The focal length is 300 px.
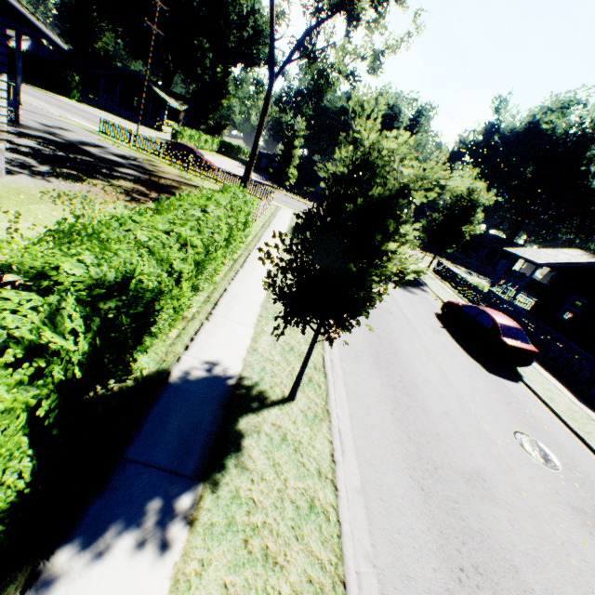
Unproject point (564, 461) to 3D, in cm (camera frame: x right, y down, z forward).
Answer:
(712, 437, 793)

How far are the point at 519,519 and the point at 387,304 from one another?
30.7 ft

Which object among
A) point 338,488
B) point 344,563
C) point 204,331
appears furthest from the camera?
point 204,331

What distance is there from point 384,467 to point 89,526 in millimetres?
4448

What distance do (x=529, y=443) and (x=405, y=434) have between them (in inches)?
171

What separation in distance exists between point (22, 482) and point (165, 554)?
1564mm

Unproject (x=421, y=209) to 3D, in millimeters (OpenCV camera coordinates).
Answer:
(25123, -17783, 60219)

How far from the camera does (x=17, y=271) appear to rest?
298 centimetres

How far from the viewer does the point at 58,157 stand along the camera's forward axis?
14.3 meters

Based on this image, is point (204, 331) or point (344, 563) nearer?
point (344, 563)

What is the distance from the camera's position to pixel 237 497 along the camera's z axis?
3859 millimetres

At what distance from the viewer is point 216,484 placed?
3896mm

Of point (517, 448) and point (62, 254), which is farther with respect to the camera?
point (517, 448)

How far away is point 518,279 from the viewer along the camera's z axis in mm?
56344

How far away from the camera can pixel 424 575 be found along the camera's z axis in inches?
158

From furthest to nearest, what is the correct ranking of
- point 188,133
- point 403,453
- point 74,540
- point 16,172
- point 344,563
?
1. point 188,133
2. point 16,172
3. point 403,453
4. point 344,563
5. point 74,540

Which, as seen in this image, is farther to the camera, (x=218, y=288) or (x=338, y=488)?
(x=218, y=288)

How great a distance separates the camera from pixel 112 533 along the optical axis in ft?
10.1

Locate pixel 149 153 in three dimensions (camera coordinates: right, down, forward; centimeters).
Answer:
(-1252, -1212, 2511)

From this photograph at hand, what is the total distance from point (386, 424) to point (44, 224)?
33.9 ft

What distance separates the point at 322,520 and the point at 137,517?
2.30 meters

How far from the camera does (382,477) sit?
518 cm

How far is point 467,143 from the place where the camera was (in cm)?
7475
